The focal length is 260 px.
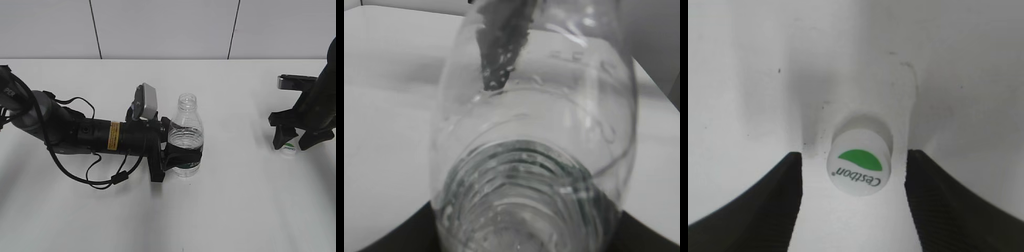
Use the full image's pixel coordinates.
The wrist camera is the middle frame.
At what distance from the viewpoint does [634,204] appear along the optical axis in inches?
7.58

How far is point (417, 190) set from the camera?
188 mm

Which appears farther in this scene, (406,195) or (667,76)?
(667,76)

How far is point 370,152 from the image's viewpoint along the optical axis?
0.690 feet

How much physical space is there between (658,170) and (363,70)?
12.94 inches

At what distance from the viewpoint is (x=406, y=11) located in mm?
480

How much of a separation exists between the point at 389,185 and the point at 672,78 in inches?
21.39

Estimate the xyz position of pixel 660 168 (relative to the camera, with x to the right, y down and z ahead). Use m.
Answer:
(0.127, 0.043, 0.224)

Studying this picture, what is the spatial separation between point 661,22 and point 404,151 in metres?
0.461

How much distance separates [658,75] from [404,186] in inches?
19.98

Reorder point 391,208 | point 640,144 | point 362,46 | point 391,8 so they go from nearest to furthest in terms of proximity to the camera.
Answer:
point 391,208, point 640,144, point 362,46, point 391,8

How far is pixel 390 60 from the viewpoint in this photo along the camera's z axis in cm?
33.3

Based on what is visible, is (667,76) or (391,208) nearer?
(391,208)

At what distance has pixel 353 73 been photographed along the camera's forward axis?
296 millimetres

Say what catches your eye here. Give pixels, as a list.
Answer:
- clear bottle (533, 157)

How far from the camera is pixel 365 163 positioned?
20.1cm

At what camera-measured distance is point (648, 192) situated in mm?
203

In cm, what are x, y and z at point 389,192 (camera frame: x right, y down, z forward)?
(-8.8, 5.2, 18.4)
